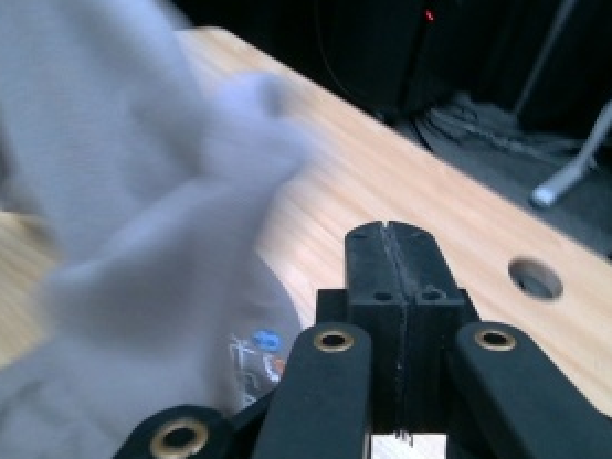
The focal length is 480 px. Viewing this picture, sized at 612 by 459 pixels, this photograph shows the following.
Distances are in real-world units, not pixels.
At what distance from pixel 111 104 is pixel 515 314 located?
316 millimetres

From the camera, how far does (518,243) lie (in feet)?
1.396

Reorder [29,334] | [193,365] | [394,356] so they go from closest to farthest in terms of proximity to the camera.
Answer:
[394,356], [193,365], [29,334]

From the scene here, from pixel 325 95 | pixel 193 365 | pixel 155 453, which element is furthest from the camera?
pixel 325 95

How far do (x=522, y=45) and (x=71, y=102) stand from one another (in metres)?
2.271

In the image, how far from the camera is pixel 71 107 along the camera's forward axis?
7.38 inches

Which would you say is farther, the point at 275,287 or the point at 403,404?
the point at 275,287

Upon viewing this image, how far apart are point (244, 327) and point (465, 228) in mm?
235

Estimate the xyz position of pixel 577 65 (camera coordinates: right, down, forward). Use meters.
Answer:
(1.132, -0.686, 1.899)

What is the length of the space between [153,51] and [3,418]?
207 mm

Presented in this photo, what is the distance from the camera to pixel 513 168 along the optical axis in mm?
1911

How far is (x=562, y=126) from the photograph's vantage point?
2095mm

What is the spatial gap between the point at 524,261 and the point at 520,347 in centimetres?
38.4

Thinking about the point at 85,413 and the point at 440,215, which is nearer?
the point at 85,413

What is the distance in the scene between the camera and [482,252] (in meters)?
0.410

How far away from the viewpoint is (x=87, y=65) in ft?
0.602

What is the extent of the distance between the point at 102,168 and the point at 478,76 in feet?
7.802

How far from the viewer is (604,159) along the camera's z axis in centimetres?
191.7

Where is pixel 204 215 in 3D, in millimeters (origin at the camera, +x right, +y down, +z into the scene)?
(-38, -5, 186)

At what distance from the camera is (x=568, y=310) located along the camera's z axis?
1.227 feet

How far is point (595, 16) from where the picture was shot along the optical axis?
1.758 metres

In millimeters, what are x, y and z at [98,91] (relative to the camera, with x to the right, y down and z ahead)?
(-77, -51, 185)

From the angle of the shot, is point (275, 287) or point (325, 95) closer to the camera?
point (275, 287)
